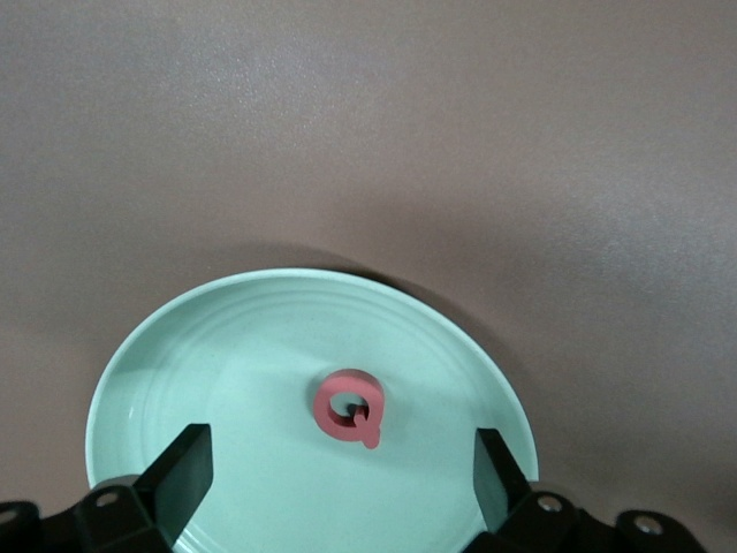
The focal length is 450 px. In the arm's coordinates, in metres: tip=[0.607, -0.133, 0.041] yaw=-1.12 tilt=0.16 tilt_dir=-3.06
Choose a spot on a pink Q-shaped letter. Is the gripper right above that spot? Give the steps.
Pink Q-shaped letter: at (359, 426)
Spot straight below the gripper: (354, 395)
Gap right in the image ≈ 0.003 m
Gap up in the image ≈ -0.012 m
Image right, in the arm's axes = (cos(yaw), sin(yaw)) = (cos(-1.12), sin(-1.12)) = (0.436, -0.900)
Image up, in the arm's axes = (-sin(yaw), cos(yaw)) = (0.900, 0.436)
Move = gap right × image right + gap up × image up = 0.003 × (0.436, -0.900) + (-0.012) × (0.900, 0.436) = (-0.009, -0.008) m
New position = tip + move = (0.607, -0.133) + (-0.009, -0.008) = (0.598, -0.141) m
Distance to move = √((-0.009)² + (-0.008)²) = 0.012 m
Lined up (within 0.02 m)? 0.012 < 0.02, so yes
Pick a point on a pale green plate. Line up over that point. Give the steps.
Pale green plate: at (236, 354)
Spot straight below the gripper: (354, 395)
Gap right in the image ≈ -0.054 m
Gap up in the image ≈ 0.019 m
Image right, in the arm's axes = (cos(yaw), sin(yaw)) = (cos(-1.12), sin(-1.12)) = (0.436, -0.900)
Image up, in the arm's axes = (-sin(yaw), cos(yaw)) = (0.900, 0.436)
Move = gap right × image right + gap up × image up = -0.054 × (0.436, -0.900) + 0.019 × (0.900, 0.436) = (-0.006, 0.057) m
New position = tip + move = (0.607, -0.133) + (-0.006, 0.057) = (0.601, -0.076) m
Distance to move = √((-0.006)² + 0.057²) = 0.057 m
Lined up before the move (within 0.02 m)? 0.057 ≥ 0.02, so no
